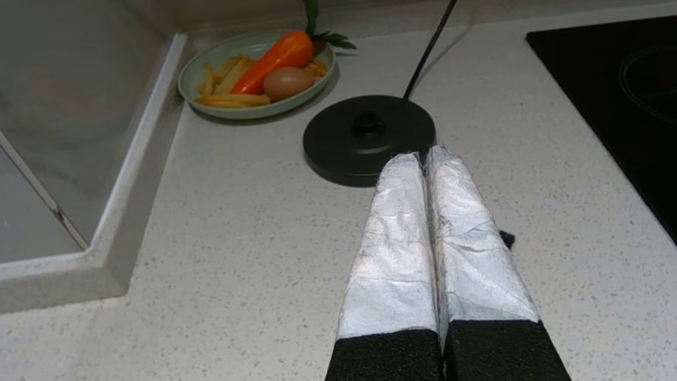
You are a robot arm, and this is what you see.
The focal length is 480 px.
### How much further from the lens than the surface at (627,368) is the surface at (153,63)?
approximately 28 centimeters

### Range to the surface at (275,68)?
approximately 60 centimeters

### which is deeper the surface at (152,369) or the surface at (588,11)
the surface at (588,11)

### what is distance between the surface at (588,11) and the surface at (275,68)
approximately 46 centimeters

